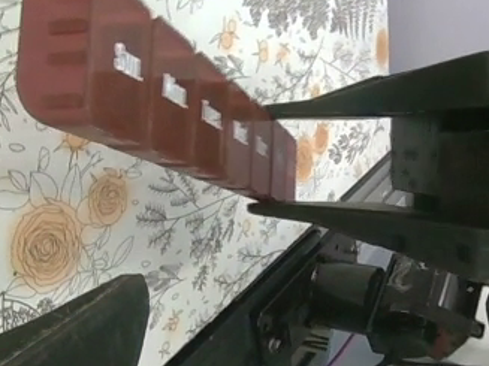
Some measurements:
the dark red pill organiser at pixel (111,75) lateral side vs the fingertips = left
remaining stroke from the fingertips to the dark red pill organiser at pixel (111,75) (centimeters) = 3.5
